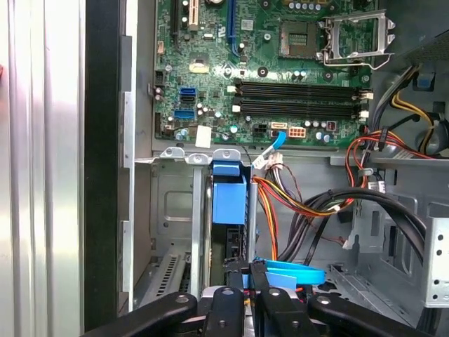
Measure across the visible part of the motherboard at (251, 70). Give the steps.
True span ≈ 25.1 cm
Edges: (155, 67), (370, 74)
Apparent span = √((370 - 155)² + (74 - 67)²) = 215 px
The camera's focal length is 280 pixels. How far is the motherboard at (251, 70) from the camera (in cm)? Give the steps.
Distance = focal length · true span / apparent span = 280 · 25.1 / 215 = 32.7 cm
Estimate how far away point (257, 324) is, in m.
0.118
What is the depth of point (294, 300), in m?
0.108
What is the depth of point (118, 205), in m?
0.164
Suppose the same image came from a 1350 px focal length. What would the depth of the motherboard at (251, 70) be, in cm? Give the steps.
Distance = focal length · true span / apparent span = 1350 · 25.1 / 215 = 157.6 cm
